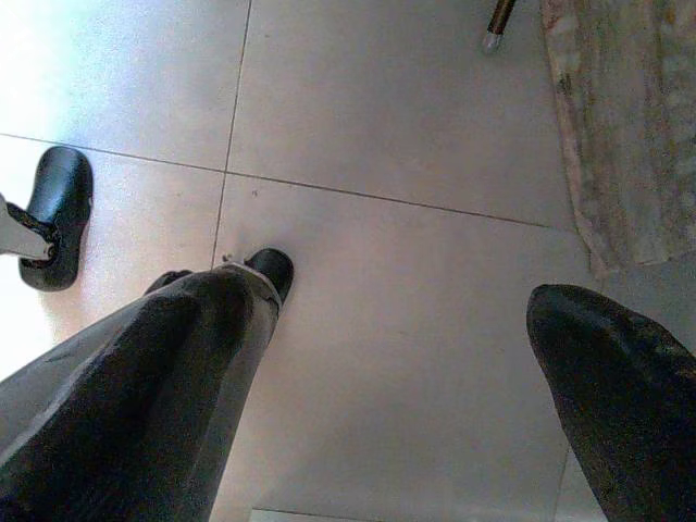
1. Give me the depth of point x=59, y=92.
559 millimetres.
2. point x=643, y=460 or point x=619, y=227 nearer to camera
Point x=643, y=460.
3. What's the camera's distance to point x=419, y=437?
639 millimetres.
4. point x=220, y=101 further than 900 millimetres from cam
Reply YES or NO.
NO.
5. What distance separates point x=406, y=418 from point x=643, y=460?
607 millimetres.
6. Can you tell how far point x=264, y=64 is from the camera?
572 millimetres.
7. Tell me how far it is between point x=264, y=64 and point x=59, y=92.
263 millimetres.
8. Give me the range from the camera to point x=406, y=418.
635 millimetres.
